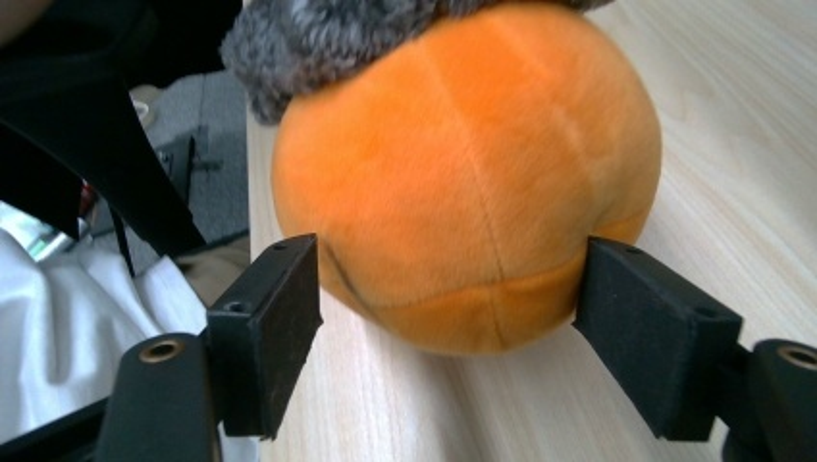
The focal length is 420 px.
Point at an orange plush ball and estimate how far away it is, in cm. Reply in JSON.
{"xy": [461, 193], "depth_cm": 9.8}
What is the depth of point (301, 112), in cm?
12.0
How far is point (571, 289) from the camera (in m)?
0.09
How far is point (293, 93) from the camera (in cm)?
12.4
